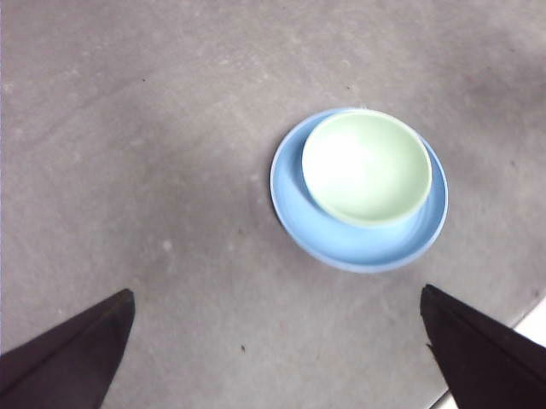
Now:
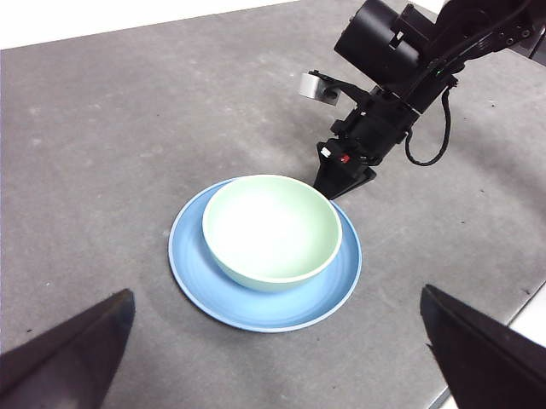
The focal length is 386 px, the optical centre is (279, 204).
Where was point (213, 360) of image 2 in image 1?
[221, 382]
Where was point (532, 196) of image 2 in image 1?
out of view
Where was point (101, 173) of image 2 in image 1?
[94, 171]
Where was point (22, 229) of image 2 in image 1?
[29, 249]
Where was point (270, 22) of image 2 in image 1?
out of view
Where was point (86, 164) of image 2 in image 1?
[78, 159]
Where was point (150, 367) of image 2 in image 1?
[165, 391]
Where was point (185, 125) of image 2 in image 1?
[177, 93]
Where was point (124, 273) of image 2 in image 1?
hidden
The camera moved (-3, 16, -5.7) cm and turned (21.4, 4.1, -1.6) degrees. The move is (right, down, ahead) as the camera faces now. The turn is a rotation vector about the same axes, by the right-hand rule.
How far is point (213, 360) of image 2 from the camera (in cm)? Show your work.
Match in image 1: (221, 382)
Lens distortion: small
Without the rotation = (221, 382) rotated by (-21.4, -4.1, 1.6) degrees = (160, 609)
Disparity in y = 609 - 360 = 249 px
Pixels from centre = 609 - 204 = 405 px
Depth = (focal length * move down - pixels from centre * move ahead) / disparity = (386 * 16 - 405 * (-5.7)) / 249 = (6176 - (-2308.5)) / 249 = 8484.5 / 249 = 34.1 cm
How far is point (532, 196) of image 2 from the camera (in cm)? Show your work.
Match in image 1: out of view, so can't triangulate
Depth by eye ~ 55.0 cm
